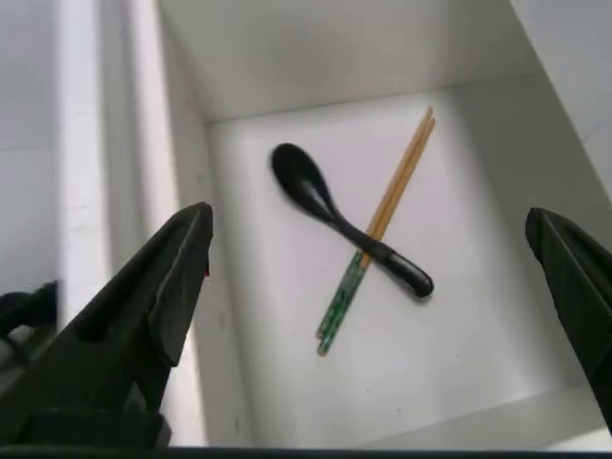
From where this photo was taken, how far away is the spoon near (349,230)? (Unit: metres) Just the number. 0.357
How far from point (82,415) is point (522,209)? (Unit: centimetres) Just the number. 38.7
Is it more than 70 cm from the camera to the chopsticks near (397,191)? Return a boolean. false
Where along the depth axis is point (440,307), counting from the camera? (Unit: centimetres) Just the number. 34.2
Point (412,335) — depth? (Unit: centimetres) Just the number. 33.4
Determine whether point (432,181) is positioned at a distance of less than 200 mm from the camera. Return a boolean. false
